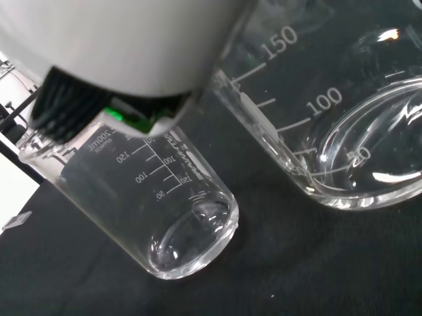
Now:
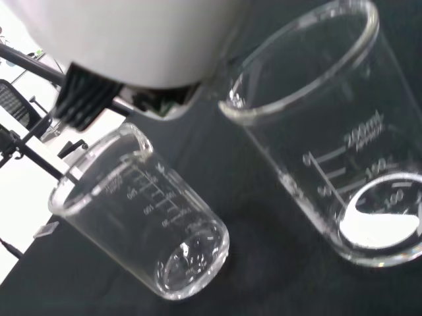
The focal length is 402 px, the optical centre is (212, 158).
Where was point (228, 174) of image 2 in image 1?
[232, 147]
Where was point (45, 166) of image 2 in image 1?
[21, 163]
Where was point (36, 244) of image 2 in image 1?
[5, 235]
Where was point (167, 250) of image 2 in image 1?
[163, 223]
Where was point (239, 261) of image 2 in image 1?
[252, 232]
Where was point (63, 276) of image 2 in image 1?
[35, 264]
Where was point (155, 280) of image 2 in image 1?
[147, 258]
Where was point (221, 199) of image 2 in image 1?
[226, 171]
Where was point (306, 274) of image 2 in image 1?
[342, 241]
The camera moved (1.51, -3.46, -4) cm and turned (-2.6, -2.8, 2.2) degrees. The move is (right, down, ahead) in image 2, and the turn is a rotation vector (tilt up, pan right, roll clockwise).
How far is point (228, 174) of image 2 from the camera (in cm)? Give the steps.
Match in image 1: (232, 147)
Lens distortion: small
With the camera's turn undone = (232, 147) rotated by (2.6, 2.8, -2.2) degrees = (251, 127)
Parallax in y = 127 - 174 = -47 px
Pixels from centre = 127 - 158 = -31 px
Depth = (focal length × move down - pixels from centre × move ahead) / parallax = (402 × (-3.46) - (-31) × (-4)) / (-47) = (-1390.92 - 124) / (-47) = -1514.92 / (-47) = 32.2 cm
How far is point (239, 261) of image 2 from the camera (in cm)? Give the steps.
Match in image 1: (252, 232)
Lens distortion: small
With the camera's turn undone = (252, 232) rotated by (2.6, 2.8, -2.2) degrees = (274, 212)
Parallax in y = 212 - 261 = -49 px
Pixels from centre = 212 - 158 = 54 px
Depth = (focal length × move down - pixels from centre × move ahead) / parallax = (402 × (-3.46) - 54 × (-4)) / (-49) = (-1390.92 - (-216)) / (-49) = -1174.92 / (-49) = 24.0 cm
